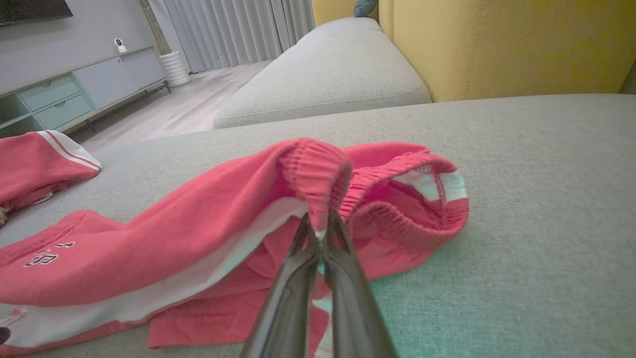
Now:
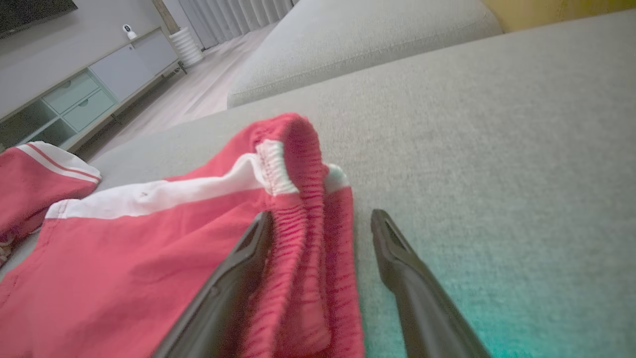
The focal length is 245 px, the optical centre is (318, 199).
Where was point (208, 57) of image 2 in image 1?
[195, 81]
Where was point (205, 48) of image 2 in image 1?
[193, 72]
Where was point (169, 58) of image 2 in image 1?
[155, 76]
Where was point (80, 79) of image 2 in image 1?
[62, 81]
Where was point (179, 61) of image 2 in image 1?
[164, 80]
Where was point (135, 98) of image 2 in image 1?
[114, 107]
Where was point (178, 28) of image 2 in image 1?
[169, 50]
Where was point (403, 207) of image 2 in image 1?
hidden
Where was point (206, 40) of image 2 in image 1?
[195, 65]
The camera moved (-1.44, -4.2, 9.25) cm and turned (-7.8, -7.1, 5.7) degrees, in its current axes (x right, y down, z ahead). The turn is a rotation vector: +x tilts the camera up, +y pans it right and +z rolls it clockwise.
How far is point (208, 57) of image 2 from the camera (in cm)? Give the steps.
Same point in image 1: (195, 81)
Lens distortion: small
With the camera's turn undone = (195, 81) rotated by (7.8, 7.1, -5.7) degrees = (211, 57)
Disparity in x = 211 - 208 = 3 px, too small to triangulate
Depth ≈ 299.5 cm
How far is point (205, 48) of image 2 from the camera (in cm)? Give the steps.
Same point in image 1: (193, 72)
Lens distortion: small
With the camera's turn undone = (193, 72) rotated by (7.8, 7.1, -5.7) degrees = (208, 48)
Disparity in x = 208 - 205 = 3 px, too small to triangulate
Depth ≈ 351.5 cm
